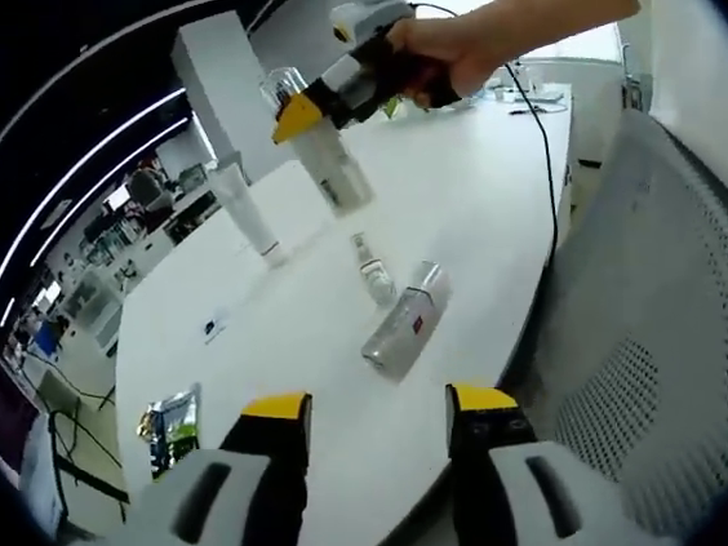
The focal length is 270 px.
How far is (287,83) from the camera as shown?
0.210 m

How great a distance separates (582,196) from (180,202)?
11.913 feet

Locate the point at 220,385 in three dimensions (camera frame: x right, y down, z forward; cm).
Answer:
(-18.6, 14.5, 29.5)

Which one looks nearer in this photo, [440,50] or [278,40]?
[440,50]

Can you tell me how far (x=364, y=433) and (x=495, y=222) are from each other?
0.301 m

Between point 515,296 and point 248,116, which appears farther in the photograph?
point 248,116

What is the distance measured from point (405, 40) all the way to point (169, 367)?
21.62 inches

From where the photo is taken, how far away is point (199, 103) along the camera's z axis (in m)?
2.149

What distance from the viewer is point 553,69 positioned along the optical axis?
1240mm

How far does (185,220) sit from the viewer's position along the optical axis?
2191 millimetres

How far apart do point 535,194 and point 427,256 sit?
0.209 metres

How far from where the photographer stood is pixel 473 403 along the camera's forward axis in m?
0.087

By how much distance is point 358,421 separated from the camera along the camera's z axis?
21.1cm

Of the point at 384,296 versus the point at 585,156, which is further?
the point at 585,156

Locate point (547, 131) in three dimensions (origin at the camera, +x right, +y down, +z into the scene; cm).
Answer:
(47.9, -36.9, 52.0)

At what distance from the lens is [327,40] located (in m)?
2.190

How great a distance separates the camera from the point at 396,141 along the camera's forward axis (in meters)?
0.797
